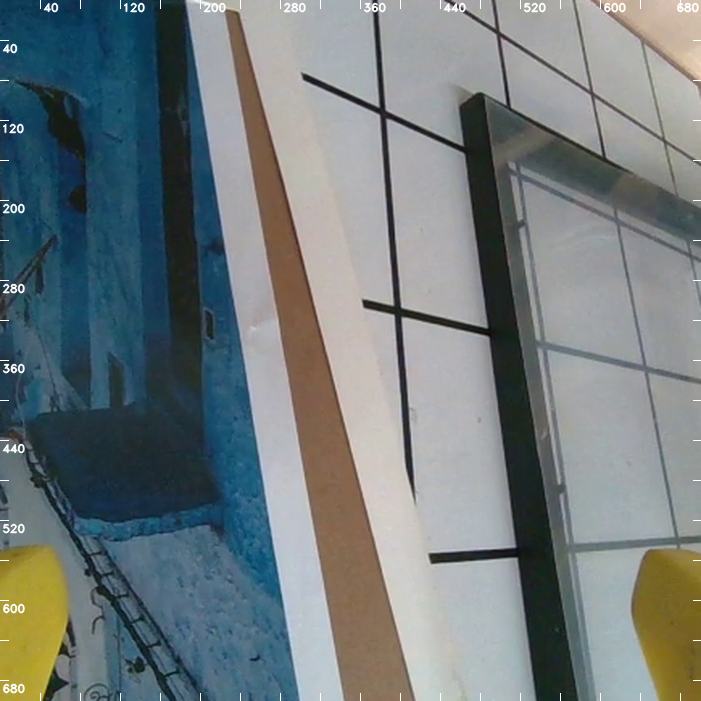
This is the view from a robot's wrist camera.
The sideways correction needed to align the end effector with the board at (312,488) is 1.2 cm to the left.
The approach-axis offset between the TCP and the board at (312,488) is 10.6 cm.
